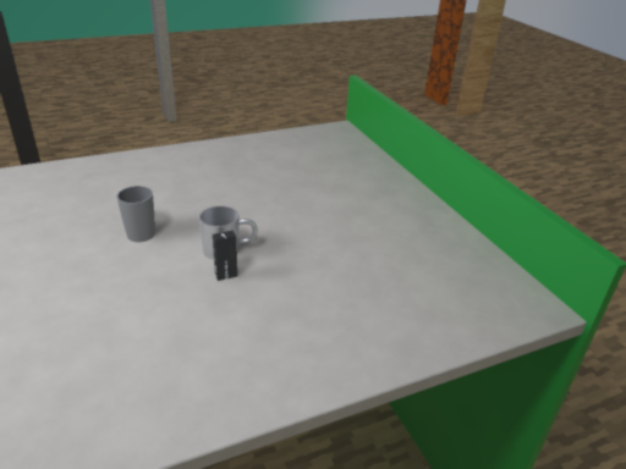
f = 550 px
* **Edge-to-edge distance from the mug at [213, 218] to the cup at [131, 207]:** 101 mm
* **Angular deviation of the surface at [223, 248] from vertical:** 0°
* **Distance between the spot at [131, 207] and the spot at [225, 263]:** 218 mm
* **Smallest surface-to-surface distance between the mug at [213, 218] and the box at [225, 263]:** 38 mm
